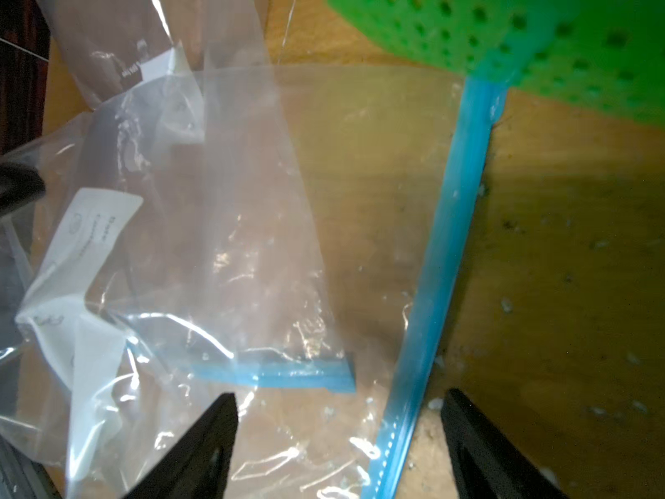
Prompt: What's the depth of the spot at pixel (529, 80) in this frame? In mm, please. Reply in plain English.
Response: Roughly 91 millimeters from the viewpoint.

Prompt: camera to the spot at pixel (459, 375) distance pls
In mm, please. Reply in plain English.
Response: 105 millimeters or so.

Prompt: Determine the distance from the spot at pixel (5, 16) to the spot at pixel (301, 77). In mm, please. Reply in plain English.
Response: Just about 587 millimeters.

